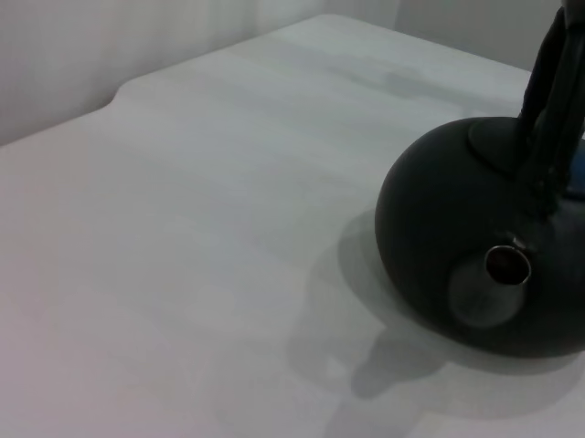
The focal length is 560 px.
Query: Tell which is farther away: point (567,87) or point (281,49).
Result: Probably point (281,49).
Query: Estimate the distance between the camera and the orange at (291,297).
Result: I'd need a view that shows the orange, and this one doesn't.
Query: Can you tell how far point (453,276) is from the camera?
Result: 8.9in or so.
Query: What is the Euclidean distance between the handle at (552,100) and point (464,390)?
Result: Approximately 5.1in.
